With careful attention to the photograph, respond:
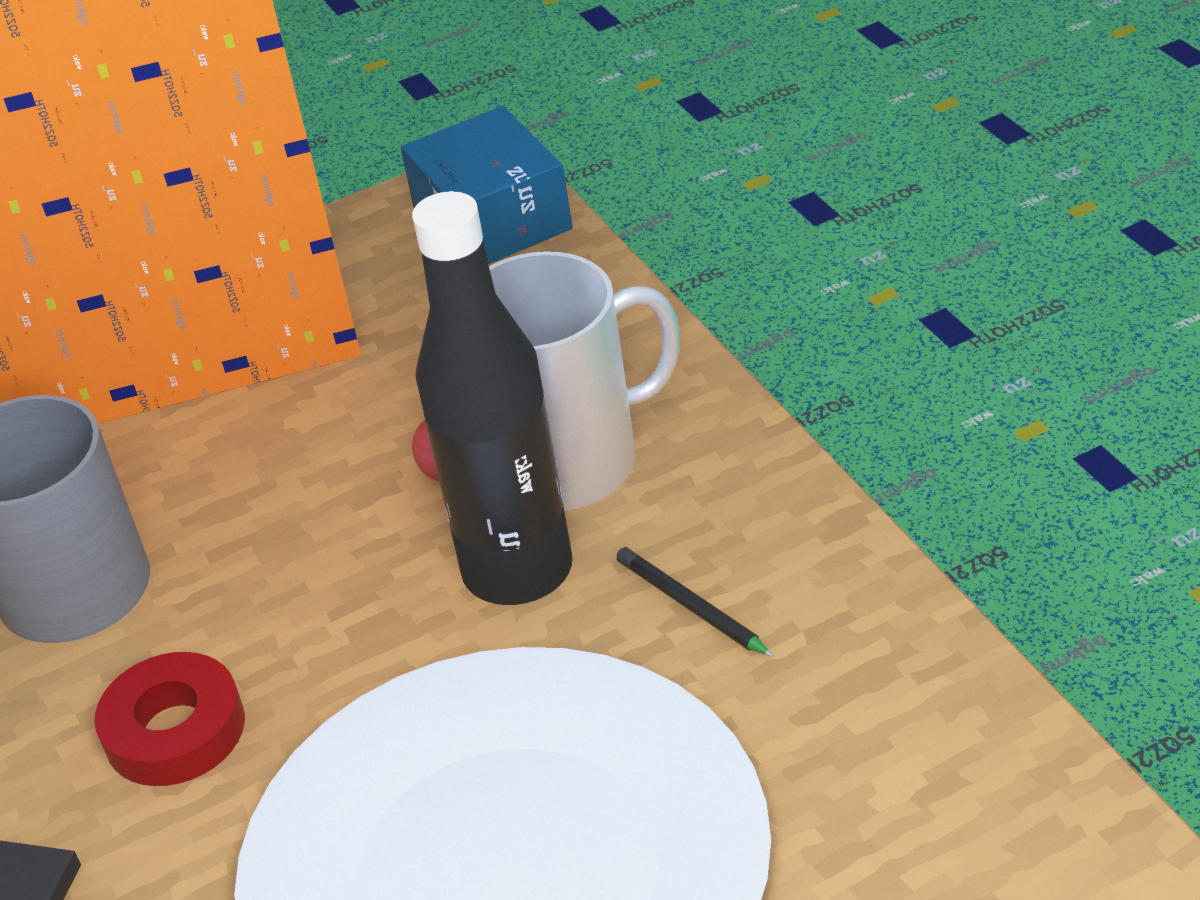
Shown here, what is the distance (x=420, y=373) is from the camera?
3.299 ft

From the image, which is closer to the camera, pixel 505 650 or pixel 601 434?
pixel 505 650

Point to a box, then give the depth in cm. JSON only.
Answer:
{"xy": [494, 178], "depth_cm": 128.6}

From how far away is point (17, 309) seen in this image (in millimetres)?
1170

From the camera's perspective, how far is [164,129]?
112.2 cm

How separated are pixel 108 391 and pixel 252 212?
145 millimetres

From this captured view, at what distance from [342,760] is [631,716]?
5.53 inches

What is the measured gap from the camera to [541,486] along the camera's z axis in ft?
3.425

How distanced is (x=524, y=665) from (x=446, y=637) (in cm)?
6.1

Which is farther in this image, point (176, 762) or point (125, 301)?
point (125, 301)

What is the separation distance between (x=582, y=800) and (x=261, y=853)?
0.151 meters

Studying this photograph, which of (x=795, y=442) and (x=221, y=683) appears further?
(x=795, y=442)

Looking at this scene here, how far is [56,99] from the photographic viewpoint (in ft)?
3.590

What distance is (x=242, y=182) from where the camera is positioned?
3.790ft

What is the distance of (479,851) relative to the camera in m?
0.966

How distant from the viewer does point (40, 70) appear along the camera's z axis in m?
1.082

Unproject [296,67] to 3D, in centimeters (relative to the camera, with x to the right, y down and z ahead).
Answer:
(-42.2, -53.2, 289.8)

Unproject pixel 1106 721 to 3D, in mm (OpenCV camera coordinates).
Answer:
(459, 246, 1890)
